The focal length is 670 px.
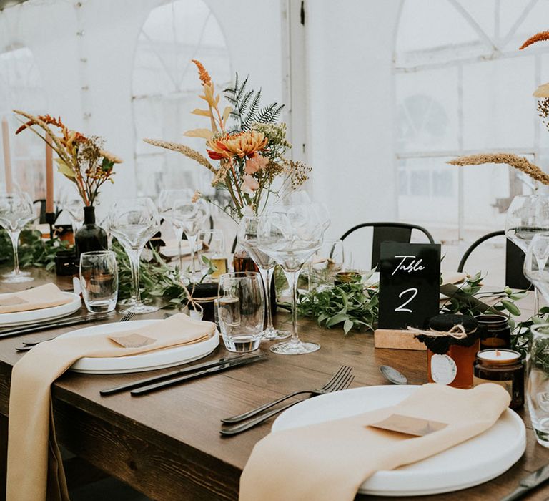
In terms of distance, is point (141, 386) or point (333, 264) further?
point (333, 264)

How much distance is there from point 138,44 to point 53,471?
557 cm

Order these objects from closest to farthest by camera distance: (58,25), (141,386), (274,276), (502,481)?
(502,481)
(141,386)
(274,276)
(58,25)

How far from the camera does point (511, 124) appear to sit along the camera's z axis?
13.6 feet

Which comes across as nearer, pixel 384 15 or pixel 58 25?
pixel 384 15

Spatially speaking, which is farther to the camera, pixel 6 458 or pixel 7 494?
pixel 6 458

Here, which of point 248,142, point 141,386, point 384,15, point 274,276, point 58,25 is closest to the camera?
point 141,386

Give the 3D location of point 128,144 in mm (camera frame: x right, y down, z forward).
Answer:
(-1413, -1019, 6473)

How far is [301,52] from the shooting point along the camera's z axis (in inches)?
193

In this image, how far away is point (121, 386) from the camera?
44.6 inches

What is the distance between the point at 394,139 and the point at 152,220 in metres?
3.11

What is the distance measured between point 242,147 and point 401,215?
11.2 ft

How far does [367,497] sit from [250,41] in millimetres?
4832

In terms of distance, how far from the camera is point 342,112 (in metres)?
4.84

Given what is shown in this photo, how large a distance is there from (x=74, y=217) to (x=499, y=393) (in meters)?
2.17

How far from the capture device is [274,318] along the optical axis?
1.65 metres

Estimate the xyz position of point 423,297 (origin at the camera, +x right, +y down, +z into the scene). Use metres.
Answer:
(0.30, 0.09, 1.33)

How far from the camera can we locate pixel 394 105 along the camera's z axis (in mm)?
4629

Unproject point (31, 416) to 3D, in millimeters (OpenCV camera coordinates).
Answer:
(-424, 290, 1170)

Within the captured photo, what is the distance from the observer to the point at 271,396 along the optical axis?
1.06m

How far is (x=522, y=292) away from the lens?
144 centimetres

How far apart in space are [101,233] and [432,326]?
4.87 feet

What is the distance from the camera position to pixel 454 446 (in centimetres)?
79
